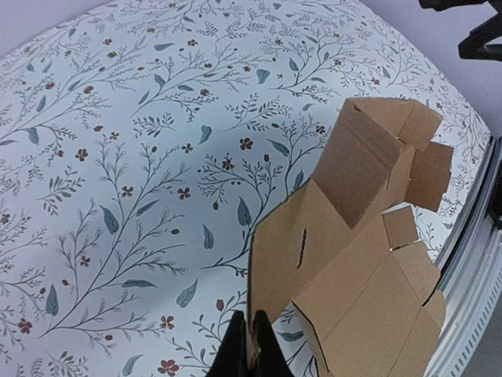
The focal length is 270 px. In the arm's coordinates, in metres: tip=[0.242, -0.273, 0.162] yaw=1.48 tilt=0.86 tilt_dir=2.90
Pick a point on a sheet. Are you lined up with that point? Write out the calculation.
Sheet: pixel (353, 259)
Going straight down, the gripper lands at: (249, 323)
Error right in the picture ≈ 0.118 m
Error up in the picture ≈ 0.040 m
Picture right, in the arm's axes = (cos(yaw), sin(yaw)) = (cos(1.48), sin(1.48)) = (0.091, 0.996)
Picture up, in the arm's axes = (-sin(yaw), cos(yaw)) = (-0.996, 0.091)
Move = error right × picture right + error up × picture up = 0.118 × (0.091, 0.996) + 0.040 × (-0.996, 0.091) = (-0.029, 0.121) m
Goal = tip + move = (0.242, -0.273) + (-0.029, 0.121) = (0.213, -0.152) m
Distance to move = √((-0.029)² + 0.121²) = 0.124 m
Lined up (within 0.02 m)? 0.124 ≥ 0.02, so no
